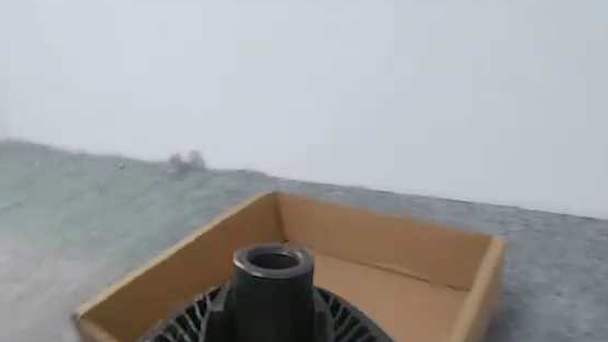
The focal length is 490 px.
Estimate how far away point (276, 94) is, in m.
0.404
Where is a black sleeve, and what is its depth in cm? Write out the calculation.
Location: (270, 322)
Opposite edges: (228, 329), (314, 325)
Size in the image = √((314 - 228)² + (329 - 325)²) = 86 px
True size ≈ 2.0 cm
Depth = focal length · true size / size in the image = 490 · 2.0 / 86 = 11.4 cm
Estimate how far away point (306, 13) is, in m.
0.363
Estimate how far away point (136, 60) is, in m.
0.451
